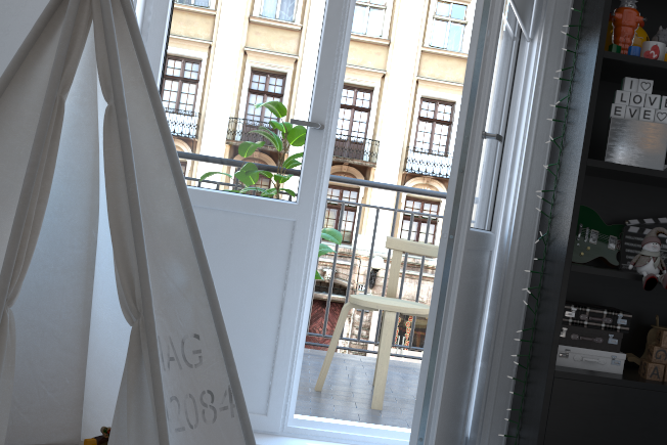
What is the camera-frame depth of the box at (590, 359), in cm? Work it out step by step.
Edge pixels: (557, 354), (624, 363)
Real size parallel to the image plane ≈ 20.6 cm
Size in pixels = √((624 - 557)² + (363 - 354)²) = 68 px
Focal length ≈ 910 px
Distance = focal length × real size / size in pixels = 910 × 20.6 / 68 = 275.7 cm
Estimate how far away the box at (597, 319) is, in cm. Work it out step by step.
Edge pixels: (563, 313), (630, 322)
Real size parallel to the image plane ≈ 20.6 cm
Size in pixels = √((630 - 563)² + (322 - 313)²) = 68 px
Distance = focal length × real size / size in pixels = 910 × 20.6 / 68 = 275.7 cm
